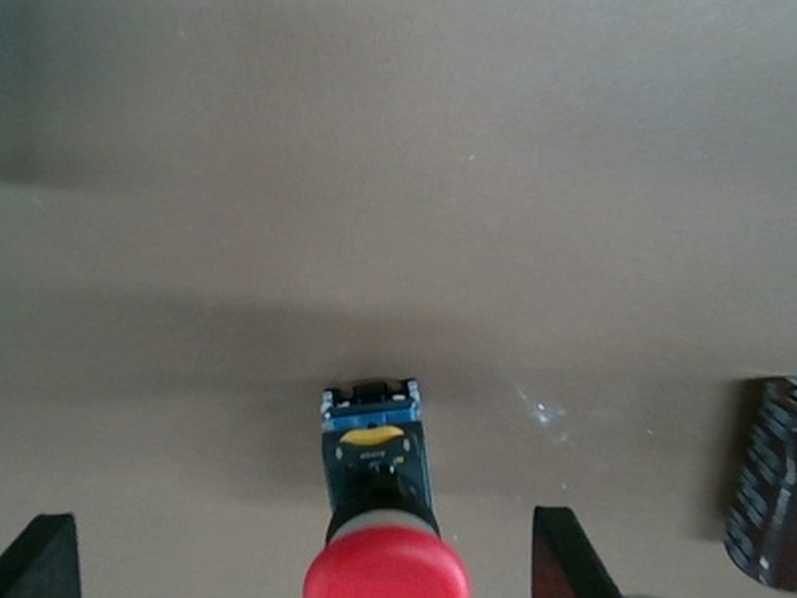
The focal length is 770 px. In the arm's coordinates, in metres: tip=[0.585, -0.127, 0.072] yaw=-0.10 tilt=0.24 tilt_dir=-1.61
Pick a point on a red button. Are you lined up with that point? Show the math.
Red button: at (382, 595)
Where the gripper would land: (320, 357)
Gap right in the image ≈ 0.015 m
Gap up in the image ≈ -0.021 m
Image right, in the arm's axes = (cos(yaw), sin(yaw)) = (cos(-0.10), sin(-0.10)) = (0.995, -0.100)
Image up, in the arm's axes = (-sin(yaw), cos(yaw)) = (0.100, 0.995)
Move = gap right × image right + gap up × image up = 0.015 × (0.995, -0.100) + (-0.021) × (0.100, 0.995) = (0.013, -0.022) m
New position = tip + move = (0.585, -0.127) + (0.013, -0.022) = (0.598, -0.149) m
Length of the move = √(0.013² + (-0.022)²) = 0.026 m
Lined up (within 0.02 m)? 0.026 ≥ 0.02, so no
